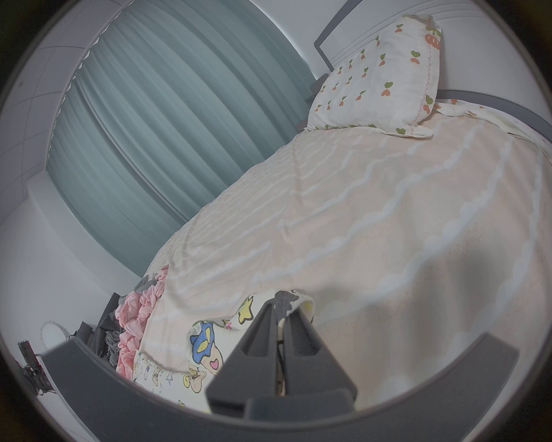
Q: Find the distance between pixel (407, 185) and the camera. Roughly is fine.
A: 0.15 metres
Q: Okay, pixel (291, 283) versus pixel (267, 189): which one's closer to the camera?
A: pixel (291, 283)
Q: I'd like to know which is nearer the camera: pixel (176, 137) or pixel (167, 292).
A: pixel (167, 292)
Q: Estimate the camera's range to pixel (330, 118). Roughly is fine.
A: 0.49 metres
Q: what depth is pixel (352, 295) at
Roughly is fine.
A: 0.12 metres
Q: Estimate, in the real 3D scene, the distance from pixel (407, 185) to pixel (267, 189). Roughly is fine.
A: 0.37 metres
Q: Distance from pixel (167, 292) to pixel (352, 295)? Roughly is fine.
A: 0.49 metres
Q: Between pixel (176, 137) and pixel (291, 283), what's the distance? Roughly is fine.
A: 1.36 metres
